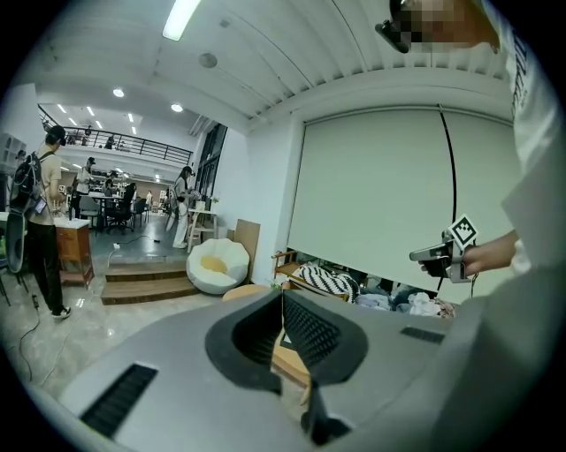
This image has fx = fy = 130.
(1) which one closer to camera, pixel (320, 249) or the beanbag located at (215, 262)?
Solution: pixel (320, 249)
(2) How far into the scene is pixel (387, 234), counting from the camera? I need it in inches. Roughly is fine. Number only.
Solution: 42
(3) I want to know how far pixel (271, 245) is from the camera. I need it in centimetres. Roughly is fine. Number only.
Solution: 172
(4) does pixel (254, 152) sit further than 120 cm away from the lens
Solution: Yes.
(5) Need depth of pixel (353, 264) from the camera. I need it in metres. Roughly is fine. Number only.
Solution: 1.27
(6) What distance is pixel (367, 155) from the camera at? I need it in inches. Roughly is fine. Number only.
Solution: 47
